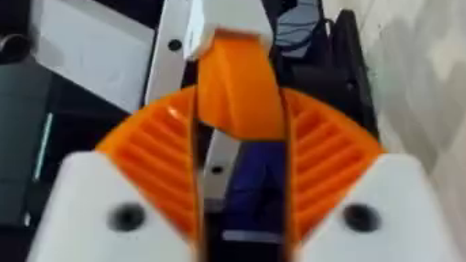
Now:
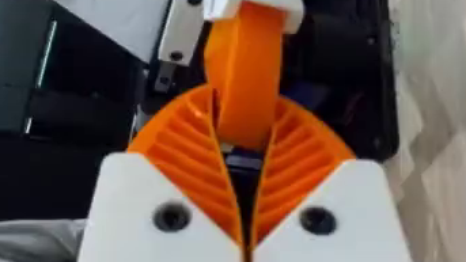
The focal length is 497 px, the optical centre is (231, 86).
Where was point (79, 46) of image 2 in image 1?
[75, 135]
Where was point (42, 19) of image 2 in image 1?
[38, 113]
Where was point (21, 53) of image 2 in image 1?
[17, 148]
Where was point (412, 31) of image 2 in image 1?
[385, 72]
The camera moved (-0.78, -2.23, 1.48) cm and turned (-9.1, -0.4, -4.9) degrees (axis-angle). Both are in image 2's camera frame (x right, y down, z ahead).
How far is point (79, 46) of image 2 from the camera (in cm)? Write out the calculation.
Same point in image 1: (75, 135)
Lens distortion: small
With the camera's turn undone = (75, 135) rotated by (9.1, 0.4, 4.9) degrees = (79, 43)
Parallax in y = 43 - 46 = -3 px, too small to triangulate
Depth by eye ~ 401.0 cm
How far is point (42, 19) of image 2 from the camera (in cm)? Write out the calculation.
Same point in image 1: (38, 113)
Lens distortion: small
With the camera's turn undone = (38, 113) rotated by (9.1, 0.4, 4.9) degrees = (43, 17)
Parallax in y = 17 - 19 = -2 px, too small to triangulate
Depth by eye ~ 396.6 cm
